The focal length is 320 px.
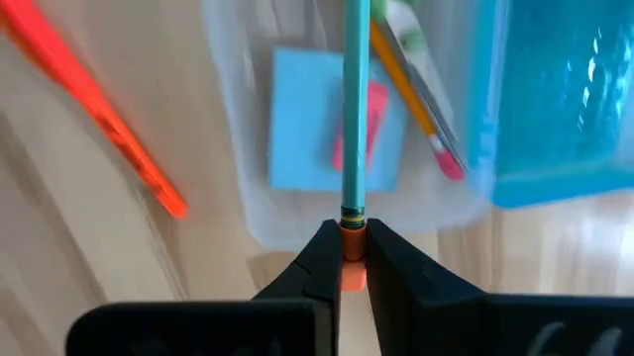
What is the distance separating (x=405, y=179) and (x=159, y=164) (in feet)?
0.492

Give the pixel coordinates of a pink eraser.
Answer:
(373, 107)

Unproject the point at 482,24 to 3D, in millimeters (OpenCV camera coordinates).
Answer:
(92, -90, 184)

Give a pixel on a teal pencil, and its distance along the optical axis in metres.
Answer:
(354, 109), 0.090 metres

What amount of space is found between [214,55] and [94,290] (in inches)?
6.36

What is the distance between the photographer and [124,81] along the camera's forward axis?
0.163 metres

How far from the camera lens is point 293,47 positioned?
17.3 centimetres

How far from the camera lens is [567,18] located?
19.5 centimetres

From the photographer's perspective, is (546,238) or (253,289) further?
(546,238)

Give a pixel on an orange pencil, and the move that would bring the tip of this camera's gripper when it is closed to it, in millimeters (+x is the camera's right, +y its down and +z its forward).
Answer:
(408, 88), offset (38, -71, 73)

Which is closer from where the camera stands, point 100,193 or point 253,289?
point 100,193

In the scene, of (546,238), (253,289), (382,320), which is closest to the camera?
(382,320)

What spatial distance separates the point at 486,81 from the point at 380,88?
6.8 cm

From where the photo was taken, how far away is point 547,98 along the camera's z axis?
8.27 inches

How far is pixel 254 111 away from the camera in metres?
0.181

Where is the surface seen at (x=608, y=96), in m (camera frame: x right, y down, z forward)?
(0.195, -0.057, 0.217)

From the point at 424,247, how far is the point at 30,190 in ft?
0.803

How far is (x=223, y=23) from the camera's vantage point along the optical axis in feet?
0.536

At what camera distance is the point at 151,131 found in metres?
0.173

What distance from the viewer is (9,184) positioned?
0.169 meters
